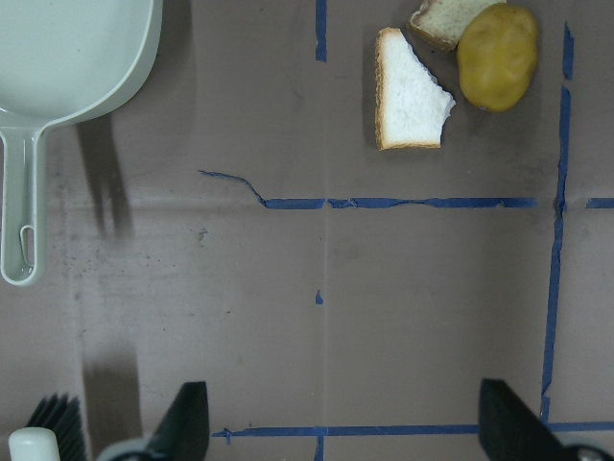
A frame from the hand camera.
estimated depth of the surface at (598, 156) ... 436 millimetres
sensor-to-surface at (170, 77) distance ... 420 millimetres
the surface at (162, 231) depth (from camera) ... 439 millimetres
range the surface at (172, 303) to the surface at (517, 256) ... 350 millimetres
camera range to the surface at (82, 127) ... 424 millimetres
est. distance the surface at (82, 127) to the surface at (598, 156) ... 500 millimetres
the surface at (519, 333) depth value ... 459 millimetres
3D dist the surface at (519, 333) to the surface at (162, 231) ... 376 millimetres
